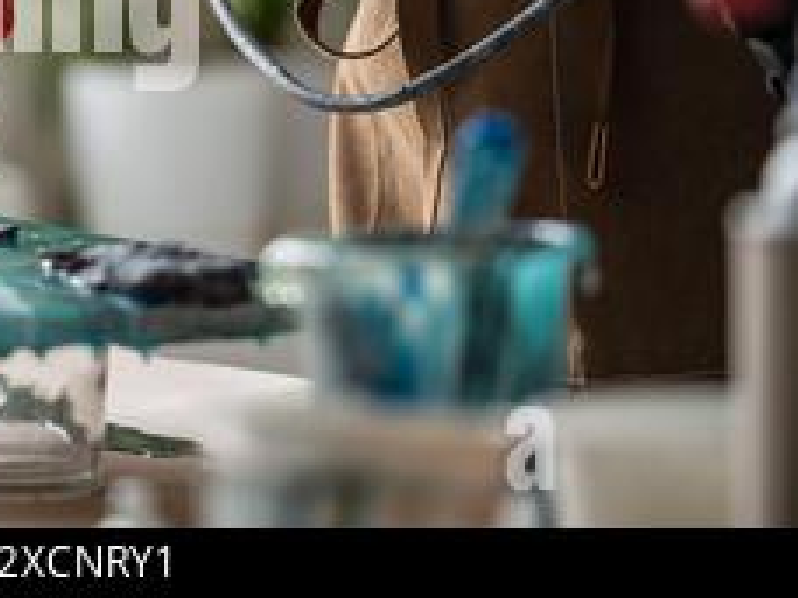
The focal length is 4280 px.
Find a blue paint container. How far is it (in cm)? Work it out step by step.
Pixel: (435, 312)
Edges: (271, 302), (568, 309)
Size in pixels = sqrt((568 - 271)^2 + (309 - 302)^2) = 297 px
True size: about 8.5 cm
Depth = focal length * true size / size in pixels = 4280 * 8.5 / 297 = 122.5 cm
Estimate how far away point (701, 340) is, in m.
1.830
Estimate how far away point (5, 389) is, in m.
1.517
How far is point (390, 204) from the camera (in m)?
1.971
